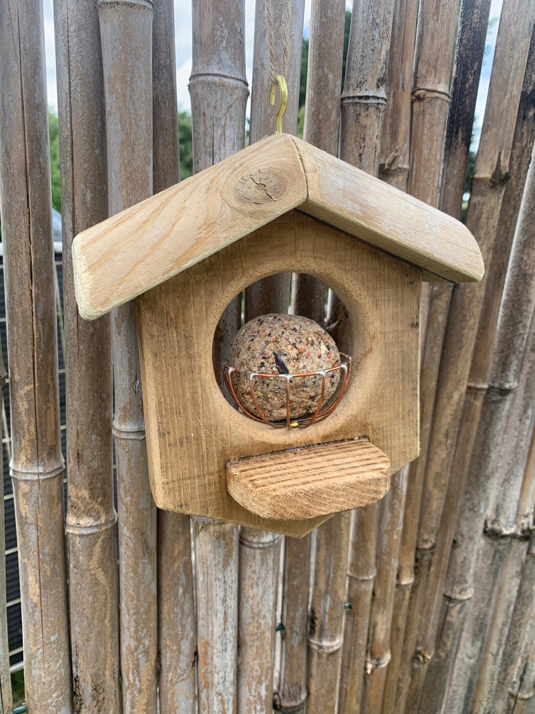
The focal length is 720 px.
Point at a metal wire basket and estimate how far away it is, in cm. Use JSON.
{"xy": [288, 389], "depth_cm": 39.7}
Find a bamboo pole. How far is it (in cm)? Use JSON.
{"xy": [361, 156], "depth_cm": 48.7}
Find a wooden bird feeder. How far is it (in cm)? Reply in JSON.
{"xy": [238, 253], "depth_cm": 39.5}
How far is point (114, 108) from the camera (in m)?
0.413
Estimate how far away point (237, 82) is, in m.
0.434
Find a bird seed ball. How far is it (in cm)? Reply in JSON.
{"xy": [284, 359], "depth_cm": 39.8}
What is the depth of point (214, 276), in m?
0.393
